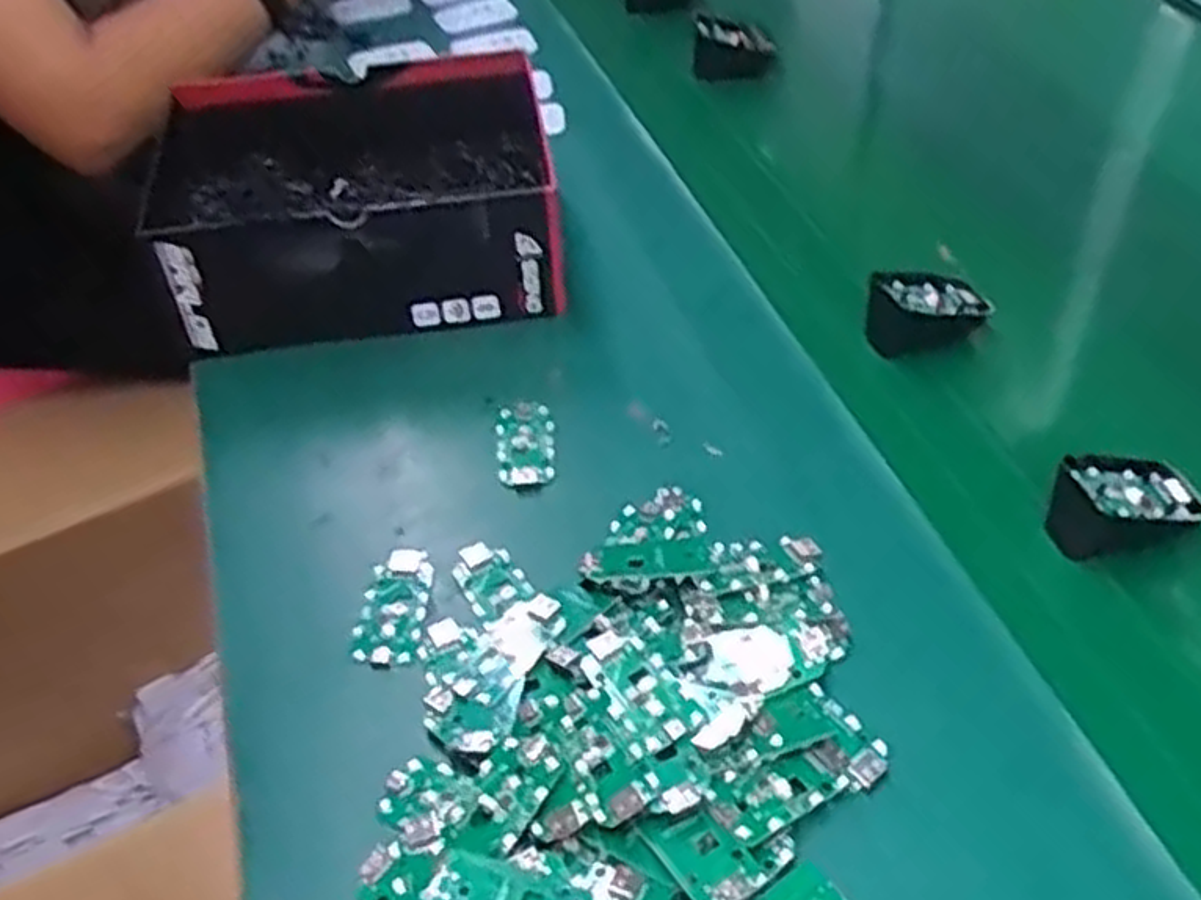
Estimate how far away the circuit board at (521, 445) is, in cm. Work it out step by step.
Edge pixels: (525, 401), (525, 490)
Real span ≈ 4.9 cm
Span in pixels = 490 - 401 = 89 px
Focal length ≈ 1130 px
Depth = focal length · real span / span in pixels = 1130 · 4.9 / 89 = 62.2 cm
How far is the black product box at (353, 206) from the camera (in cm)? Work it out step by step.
Edge pixels: (141, 231), (557, 183)
Real span ≈ 26.6 cm
Span in pixels = √((557 - 141)² + (231 - 183)²) = 419 px
Depth = focal length · real span / span in pixels = 1130 · 26.6 / 419 = 71.7 cm
